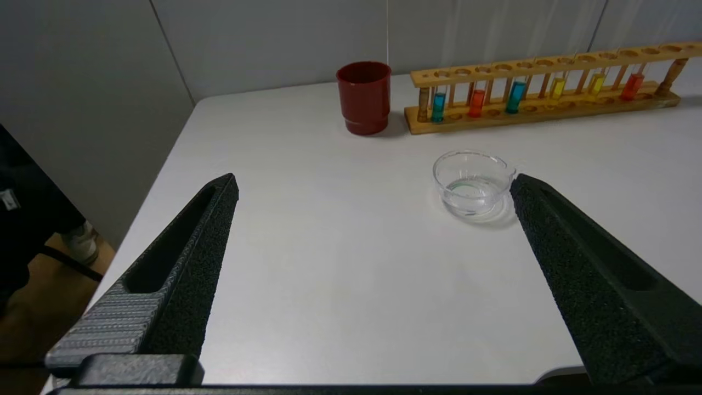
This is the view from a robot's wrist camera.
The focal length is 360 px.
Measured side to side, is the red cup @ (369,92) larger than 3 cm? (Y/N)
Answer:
Y
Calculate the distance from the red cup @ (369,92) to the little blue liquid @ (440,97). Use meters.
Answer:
0.107
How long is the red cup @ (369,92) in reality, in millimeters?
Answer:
114
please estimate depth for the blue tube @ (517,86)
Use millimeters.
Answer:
513
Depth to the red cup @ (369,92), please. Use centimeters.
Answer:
50.3
